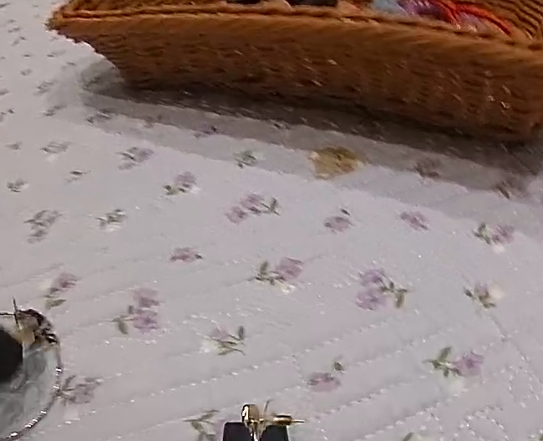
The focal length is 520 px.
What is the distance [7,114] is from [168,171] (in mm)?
140

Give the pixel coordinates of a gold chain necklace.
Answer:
(261,420)

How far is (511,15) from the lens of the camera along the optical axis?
29.6 cm

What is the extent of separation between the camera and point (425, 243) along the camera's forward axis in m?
0.181

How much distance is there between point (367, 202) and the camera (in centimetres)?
20.0

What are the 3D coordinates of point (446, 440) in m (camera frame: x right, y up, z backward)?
(0.049, -0.058, -0.125)

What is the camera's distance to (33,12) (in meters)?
0.445

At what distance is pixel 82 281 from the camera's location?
7.06 inches

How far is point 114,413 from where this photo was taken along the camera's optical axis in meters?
0.139

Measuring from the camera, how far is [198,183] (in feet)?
0.712

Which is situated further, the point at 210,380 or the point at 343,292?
the point at 343,292

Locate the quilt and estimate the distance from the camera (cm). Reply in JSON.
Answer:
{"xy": [23, 412], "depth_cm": 14.0}

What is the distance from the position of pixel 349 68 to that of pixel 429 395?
14.4cm

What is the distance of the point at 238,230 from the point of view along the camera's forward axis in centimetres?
19.4

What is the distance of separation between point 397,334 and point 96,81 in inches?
9.61

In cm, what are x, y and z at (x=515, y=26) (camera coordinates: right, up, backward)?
(15.8, 13.3, -29.5)

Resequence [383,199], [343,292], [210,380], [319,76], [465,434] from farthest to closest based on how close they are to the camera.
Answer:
[319,76]
[383,199]
[343,292]
[210,380]
[465,434]

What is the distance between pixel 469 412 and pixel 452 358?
0.019 metres

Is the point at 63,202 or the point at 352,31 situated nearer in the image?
the point at 352,31
